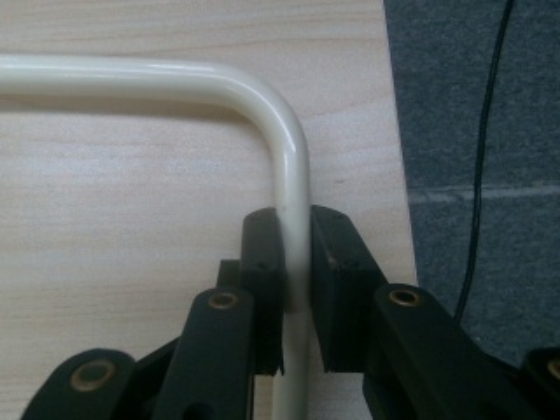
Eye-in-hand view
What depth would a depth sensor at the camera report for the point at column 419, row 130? ~761 millimetres
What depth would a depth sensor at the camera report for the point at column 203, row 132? ~116 millimetres
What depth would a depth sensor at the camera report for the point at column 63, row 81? ~90 millimetres
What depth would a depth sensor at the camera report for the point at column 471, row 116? ~767 millimetres
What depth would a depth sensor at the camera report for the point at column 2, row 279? ~110 millimetres
